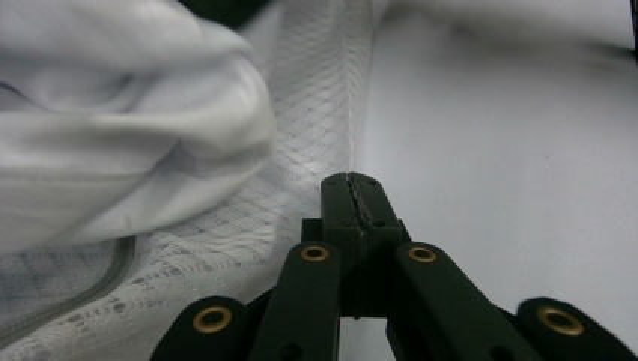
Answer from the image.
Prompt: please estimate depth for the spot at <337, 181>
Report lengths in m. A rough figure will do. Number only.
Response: 0.10

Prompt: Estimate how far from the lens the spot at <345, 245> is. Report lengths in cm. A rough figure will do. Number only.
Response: 8

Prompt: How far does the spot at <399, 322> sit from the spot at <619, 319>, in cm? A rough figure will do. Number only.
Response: 11

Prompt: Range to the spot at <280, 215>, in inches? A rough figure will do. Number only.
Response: 4

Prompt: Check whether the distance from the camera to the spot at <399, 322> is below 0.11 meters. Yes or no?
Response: Yes

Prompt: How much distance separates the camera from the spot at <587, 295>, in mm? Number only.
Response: 123

